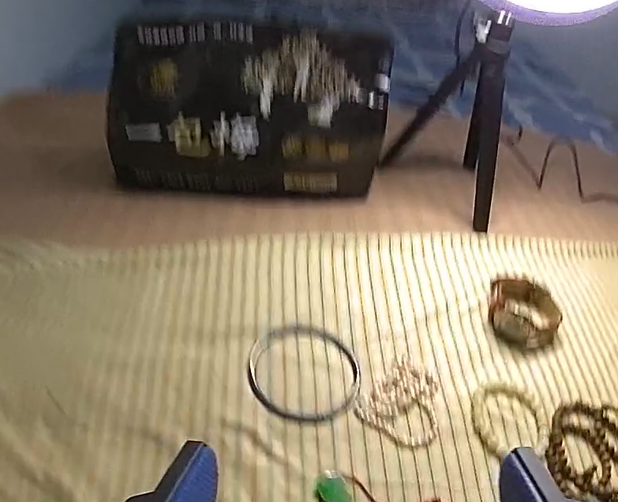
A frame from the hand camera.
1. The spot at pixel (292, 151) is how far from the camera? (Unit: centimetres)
It's about 40.4 cm away.
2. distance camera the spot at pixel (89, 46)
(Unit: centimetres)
I'd estimate 78.9 cm.
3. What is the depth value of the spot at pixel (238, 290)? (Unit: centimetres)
Close to 34.1 cm.
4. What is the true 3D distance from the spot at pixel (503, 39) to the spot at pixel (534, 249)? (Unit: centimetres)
That's roughly 19.6 cm.
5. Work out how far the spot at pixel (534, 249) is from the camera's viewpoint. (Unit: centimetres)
It's roughly 42.3 cm from the lens.
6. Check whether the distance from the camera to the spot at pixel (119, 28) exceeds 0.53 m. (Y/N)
N
